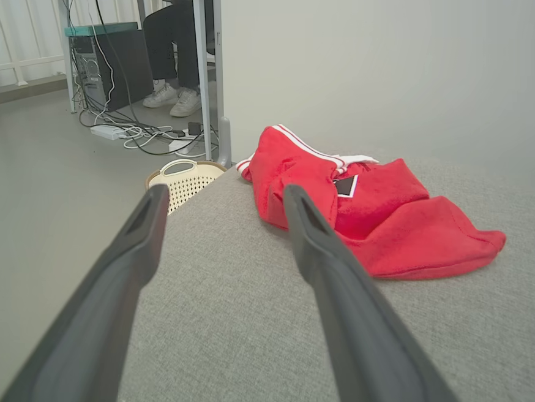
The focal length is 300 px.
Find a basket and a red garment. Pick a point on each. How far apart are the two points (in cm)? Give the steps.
Basket: pixel (185, 182), depth ≈ 90.7 cm
Red garment: pixel (414, 240), depth ≈ 25.3 cm
Gap across the image ≈ 30.6 cm
Depth gap = 90.7 - 25.3 = 65.4 cm
Straight-line distance = sqrt(gap across the image^2 + depth gap^2) = sqrt(30.6^2 + 65.4^2) = 72.2 cm
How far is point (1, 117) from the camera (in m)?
2.04
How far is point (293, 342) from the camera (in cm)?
20.7
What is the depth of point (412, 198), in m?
0.27
